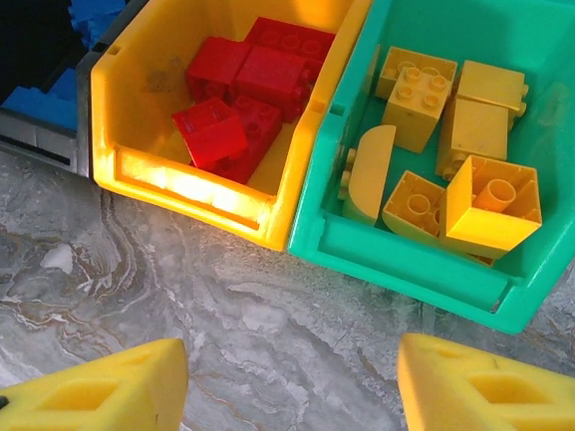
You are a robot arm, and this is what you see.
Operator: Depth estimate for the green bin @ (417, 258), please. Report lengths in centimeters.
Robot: 18.7 centimeters
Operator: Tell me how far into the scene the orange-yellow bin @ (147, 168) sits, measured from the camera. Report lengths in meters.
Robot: 0.215 meters
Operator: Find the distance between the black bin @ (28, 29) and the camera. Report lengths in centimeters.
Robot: 27.5 centimeters
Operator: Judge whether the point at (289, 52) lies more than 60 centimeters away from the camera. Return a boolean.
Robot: False
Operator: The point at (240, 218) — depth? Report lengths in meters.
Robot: 0.208 meters
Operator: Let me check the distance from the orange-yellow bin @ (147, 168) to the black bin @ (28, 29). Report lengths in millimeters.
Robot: 165 millimeters
